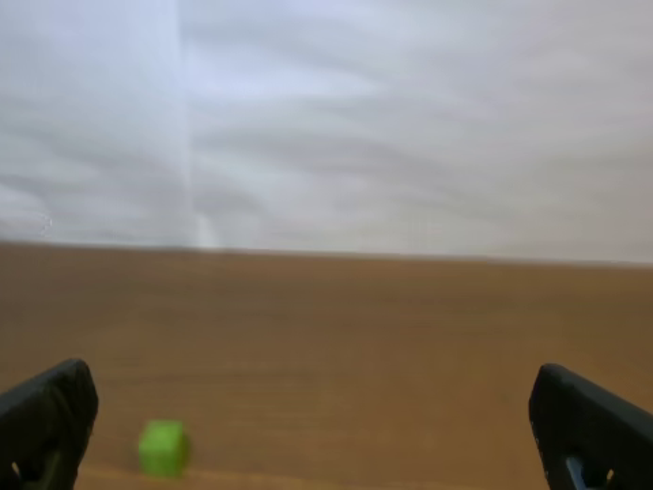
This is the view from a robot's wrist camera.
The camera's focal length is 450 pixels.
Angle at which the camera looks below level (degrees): 25
